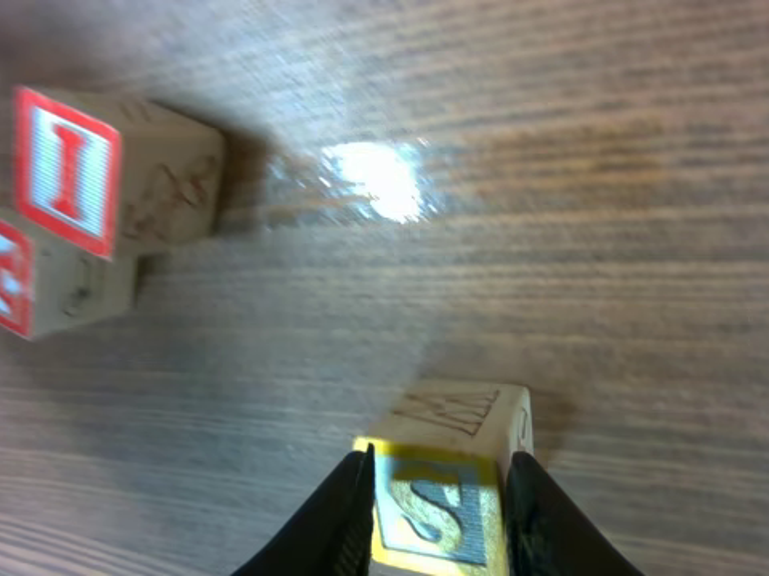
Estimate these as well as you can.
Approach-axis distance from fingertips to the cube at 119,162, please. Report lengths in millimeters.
around 34 mm
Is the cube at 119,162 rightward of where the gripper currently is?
no
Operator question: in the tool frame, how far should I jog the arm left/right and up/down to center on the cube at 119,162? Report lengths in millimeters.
left 66 mm / up 50 mm
